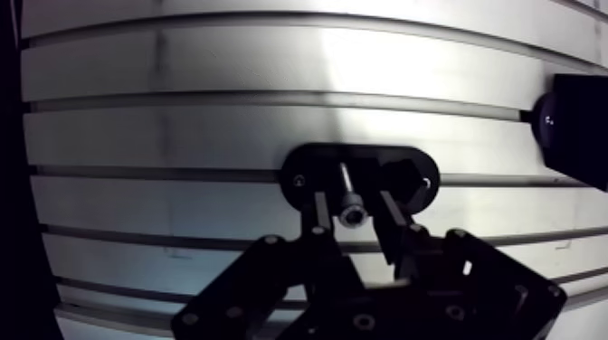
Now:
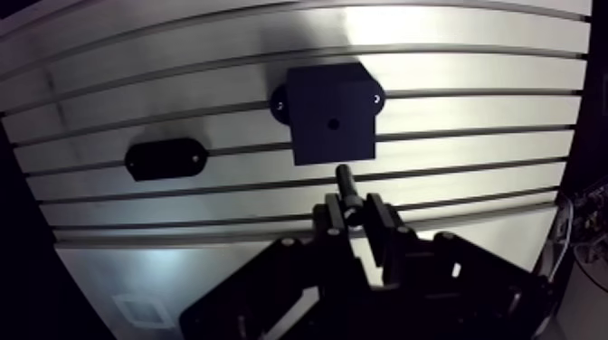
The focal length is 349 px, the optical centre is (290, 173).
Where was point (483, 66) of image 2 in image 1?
out of view
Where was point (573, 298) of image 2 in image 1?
out of view
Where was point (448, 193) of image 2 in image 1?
out of view
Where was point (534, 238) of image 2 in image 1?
out of view
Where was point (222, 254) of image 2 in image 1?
out of view
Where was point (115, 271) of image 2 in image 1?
out of view
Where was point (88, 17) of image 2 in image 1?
out of view
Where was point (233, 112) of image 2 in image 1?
[489, 119]
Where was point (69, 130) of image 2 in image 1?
[165, 90]
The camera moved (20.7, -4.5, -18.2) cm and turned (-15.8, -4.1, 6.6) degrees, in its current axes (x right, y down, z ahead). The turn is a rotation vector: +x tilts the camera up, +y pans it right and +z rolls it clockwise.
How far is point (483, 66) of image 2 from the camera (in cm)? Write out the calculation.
Same point in image 1: out of view, so can't triangulate
Depth by eye ≈ 32.6 cm
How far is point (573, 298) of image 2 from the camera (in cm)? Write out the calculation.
Same point in image 1: out of view, so can't triangulate
Depth by eye ≈ 176.9 cm
